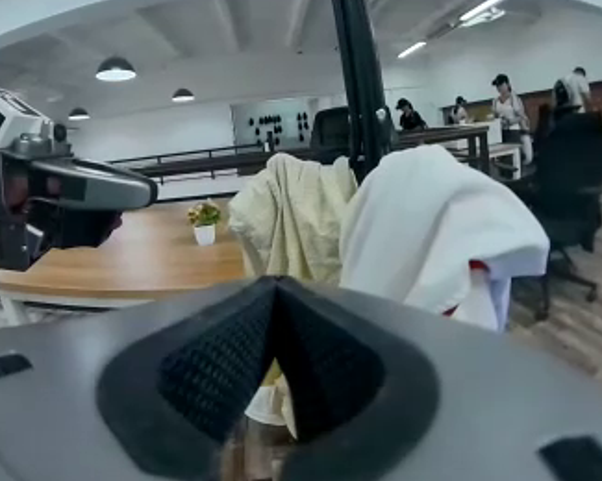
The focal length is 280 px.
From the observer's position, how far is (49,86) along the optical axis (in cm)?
362.0

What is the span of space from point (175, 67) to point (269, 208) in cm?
666.3

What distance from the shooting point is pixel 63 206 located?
18.6 centimetres

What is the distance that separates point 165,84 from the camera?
5.203 metres

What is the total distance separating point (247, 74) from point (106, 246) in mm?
5963

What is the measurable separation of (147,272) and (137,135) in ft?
21.865

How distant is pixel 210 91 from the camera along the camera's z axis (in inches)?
215.60

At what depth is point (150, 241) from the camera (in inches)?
38.11

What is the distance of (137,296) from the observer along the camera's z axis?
0.672 meters

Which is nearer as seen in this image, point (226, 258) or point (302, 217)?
point (302, 217)

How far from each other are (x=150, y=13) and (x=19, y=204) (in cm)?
527.3

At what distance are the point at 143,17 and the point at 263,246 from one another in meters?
5.373

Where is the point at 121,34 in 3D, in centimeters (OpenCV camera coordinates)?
(-337.2, -357.5, 353.0)

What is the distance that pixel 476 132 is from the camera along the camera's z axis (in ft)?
5.888

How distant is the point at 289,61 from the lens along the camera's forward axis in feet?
18.076

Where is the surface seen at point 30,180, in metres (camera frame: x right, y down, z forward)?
(-0.221, -0.031, 0.169)

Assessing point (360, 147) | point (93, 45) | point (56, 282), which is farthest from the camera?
point (93, 45)

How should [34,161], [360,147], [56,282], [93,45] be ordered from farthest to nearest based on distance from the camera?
[93,45] → [56,282] → [360,147] → [34,161]

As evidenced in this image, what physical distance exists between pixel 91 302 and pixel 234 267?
40.6cm

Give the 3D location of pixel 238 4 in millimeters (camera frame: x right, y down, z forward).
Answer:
(-1056, -3955, 3516)

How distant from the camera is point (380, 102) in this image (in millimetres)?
296

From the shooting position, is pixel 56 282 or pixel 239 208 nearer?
pixel 239 208

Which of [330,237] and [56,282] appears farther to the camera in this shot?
[56,282]
